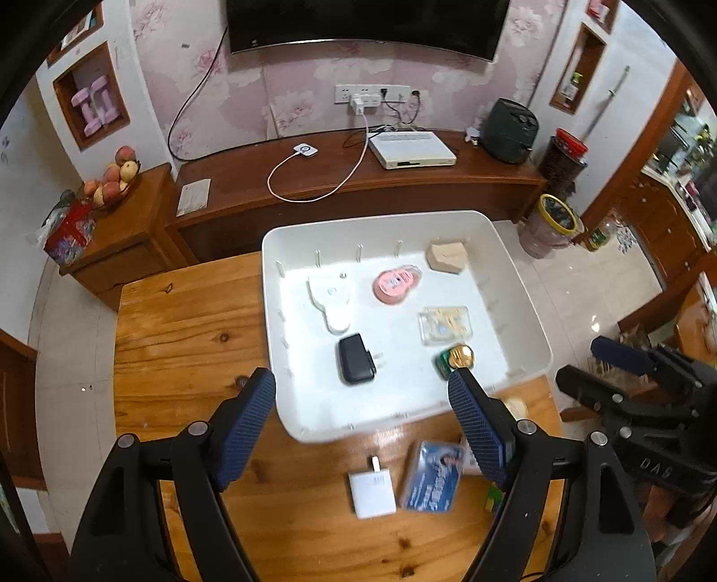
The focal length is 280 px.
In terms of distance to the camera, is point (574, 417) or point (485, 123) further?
point (485, 123)

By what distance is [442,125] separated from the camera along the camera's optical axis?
3.718 ft

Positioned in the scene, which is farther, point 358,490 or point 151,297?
point 151,297

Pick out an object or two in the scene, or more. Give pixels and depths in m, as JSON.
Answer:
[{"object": "white adapter", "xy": [371, 488], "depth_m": 0.241}, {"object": "white holder", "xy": [329, 297], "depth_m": 0.346}, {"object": "white bin", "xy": [524, 313], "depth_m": 0.305}, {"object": "table", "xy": [188, 340], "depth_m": 0.321}]

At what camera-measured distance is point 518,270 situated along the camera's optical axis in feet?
4.053

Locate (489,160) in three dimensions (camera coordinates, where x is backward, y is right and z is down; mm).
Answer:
(-1073, 612, -655)

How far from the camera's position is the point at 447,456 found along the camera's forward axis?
256 mm

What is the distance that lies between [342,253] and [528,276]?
4.064ft

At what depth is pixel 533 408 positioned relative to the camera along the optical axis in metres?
0.314

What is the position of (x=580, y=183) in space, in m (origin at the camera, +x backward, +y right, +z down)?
(-1.171, 1.365, -0.717)

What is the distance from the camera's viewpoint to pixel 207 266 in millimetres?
374

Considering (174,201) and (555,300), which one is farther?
(555,300)

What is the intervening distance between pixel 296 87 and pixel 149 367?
105.4 centimetres

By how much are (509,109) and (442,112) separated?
1.084 feet

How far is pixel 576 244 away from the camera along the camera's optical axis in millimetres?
1406

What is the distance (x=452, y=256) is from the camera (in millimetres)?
387

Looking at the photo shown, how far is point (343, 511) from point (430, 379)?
196 millimetres

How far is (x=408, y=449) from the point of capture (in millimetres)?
286
